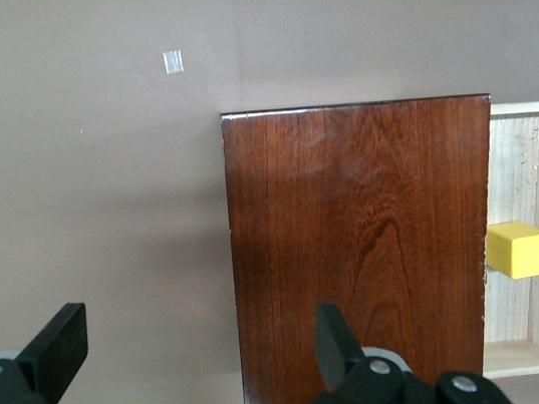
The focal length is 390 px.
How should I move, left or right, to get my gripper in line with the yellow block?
I'm going with right.
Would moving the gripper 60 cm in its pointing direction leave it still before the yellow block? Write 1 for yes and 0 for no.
0
